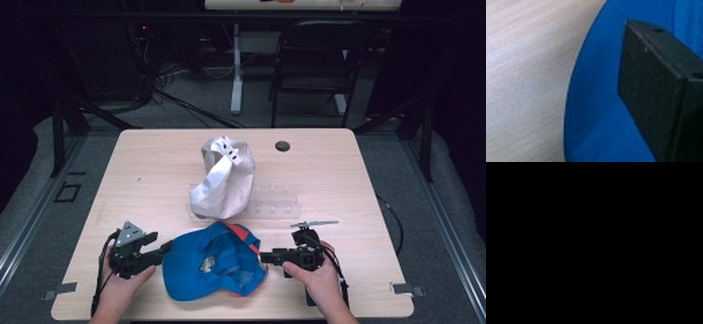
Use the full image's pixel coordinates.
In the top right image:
What's the camera's distance to the brim at (x=589, y=124) (centimeters)?

12.4 cm

What's the camera's distance to the spot at (x=619, y=42) (centimeters)?

13.1 cm

What's the camera's distance to the spot at (x=493, y=4) (centimeters)?

17.5 cm

